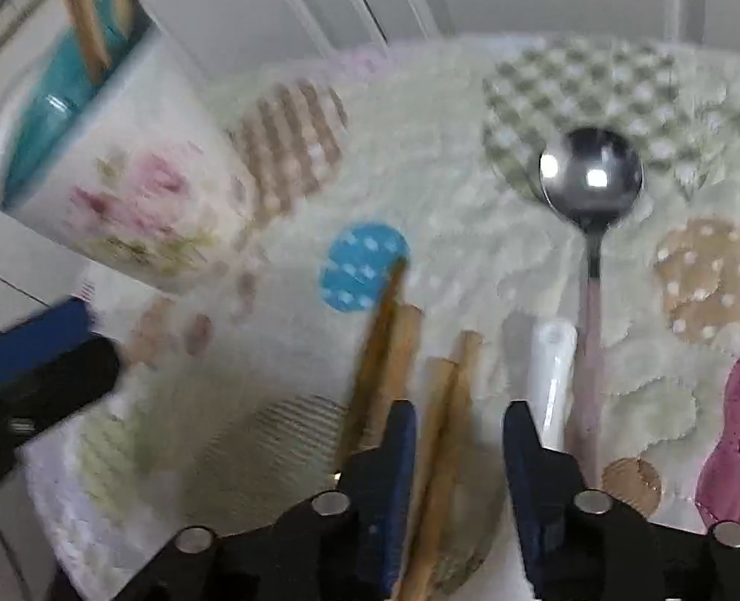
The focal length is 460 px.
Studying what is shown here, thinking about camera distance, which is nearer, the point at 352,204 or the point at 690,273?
the point at 690,273

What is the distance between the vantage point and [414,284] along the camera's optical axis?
18.0 centimetres

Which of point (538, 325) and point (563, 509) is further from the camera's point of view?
point (538, 325)

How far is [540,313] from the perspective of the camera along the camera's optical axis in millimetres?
151

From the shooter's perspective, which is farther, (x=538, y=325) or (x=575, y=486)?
(x=538, y=325)

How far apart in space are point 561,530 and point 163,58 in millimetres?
224

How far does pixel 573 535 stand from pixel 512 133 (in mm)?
169

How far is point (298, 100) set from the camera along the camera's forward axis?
0.28 m

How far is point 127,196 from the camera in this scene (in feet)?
0.58

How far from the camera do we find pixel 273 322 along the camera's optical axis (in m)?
0.20

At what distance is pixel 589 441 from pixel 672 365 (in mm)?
37

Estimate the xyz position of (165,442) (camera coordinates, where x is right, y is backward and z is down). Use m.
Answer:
(-0.106, -0.208, 0.070)

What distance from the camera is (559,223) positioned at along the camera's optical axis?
0.16 m

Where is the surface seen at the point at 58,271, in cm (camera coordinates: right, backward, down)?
(-52.6, -63.5, -4.7)

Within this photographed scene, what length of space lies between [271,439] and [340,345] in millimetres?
49

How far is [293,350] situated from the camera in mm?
194

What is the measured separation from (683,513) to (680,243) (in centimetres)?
9.5

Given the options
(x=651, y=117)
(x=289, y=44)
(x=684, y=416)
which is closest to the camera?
(x=684, y=416)

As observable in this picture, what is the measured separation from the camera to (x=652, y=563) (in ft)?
0.18

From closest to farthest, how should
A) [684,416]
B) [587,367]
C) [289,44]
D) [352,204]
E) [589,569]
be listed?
[589,569] → [684,416] → [587,367] → [352,204] → [289,44]

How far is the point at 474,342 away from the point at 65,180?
177mm

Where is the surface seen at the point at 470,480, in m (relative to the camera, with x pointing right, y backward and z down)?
(0.031, -0.139, 0.059)

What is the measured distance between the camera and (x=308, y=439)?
173 mm
